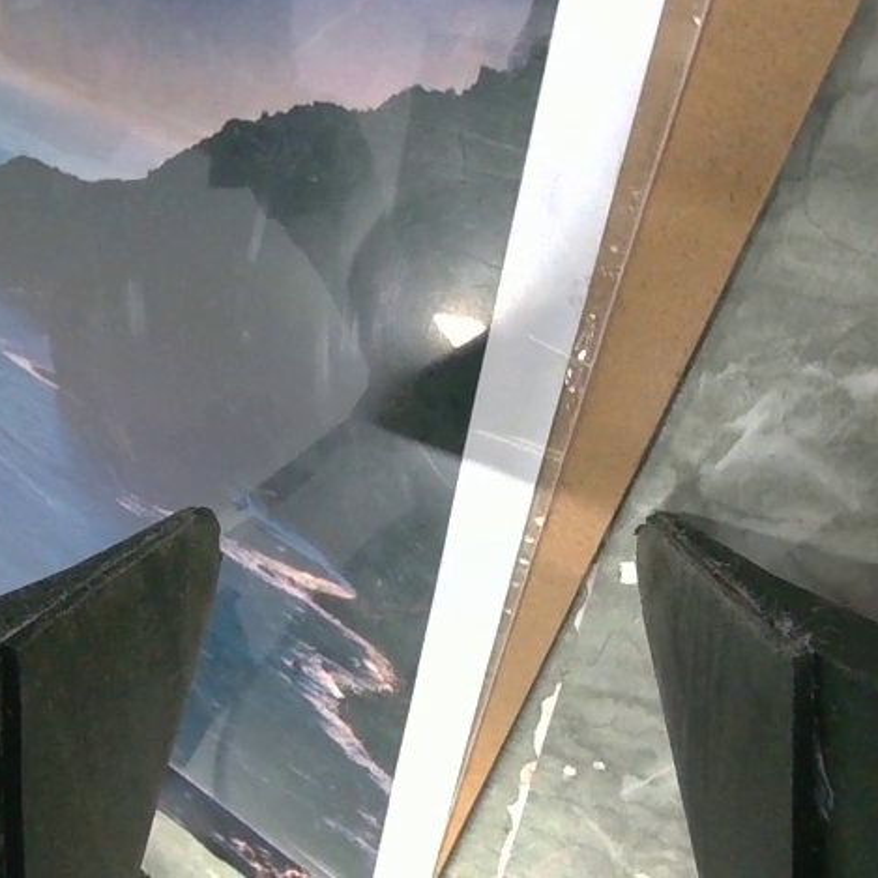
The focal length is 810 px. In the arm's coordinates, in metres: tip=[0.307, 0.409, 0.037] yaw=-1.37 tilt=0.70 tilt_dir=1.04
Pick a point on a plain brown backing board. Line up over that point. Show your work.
Plain brown backing board: at (757, 30)
Where the gripper would land: (483, 483)
Gap right in the image ~ 0.042 m
Gap up in the image ~ 0.082 m
Image right, in the arm's axes = (cos(yaw), sin(yaw)) = (cos(-1.37), sin(-1.37)) = (0.199, -0.980)
Image up, in the arm's axes = (-sin(yaw), cos(yaw)) = (0.980, 0.199)
Move = gap right * image right + gap up * image up = 0.042 * (0.199, -0.980) + 0.082 * (0.980, 0.199) = (0.089, -0.025) m
New position = tip + move = (0.307, 0.409) + (0.089, -0.025) = (0.396, 0.384) m
Length of the move = sqrt(0.089**2 + (-0.025)**2) = 0.092 m
Lined up before the move (within 0.02 m)? 0.092 >= 0.02, so no
